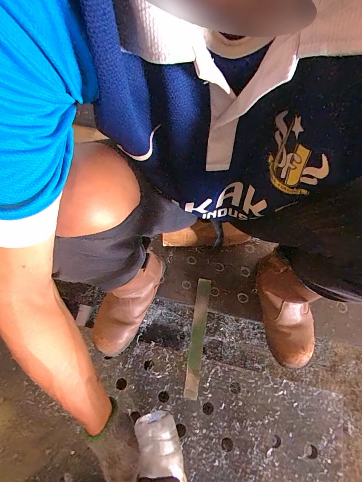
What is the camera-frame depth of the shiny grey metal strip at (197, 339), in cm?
64.2
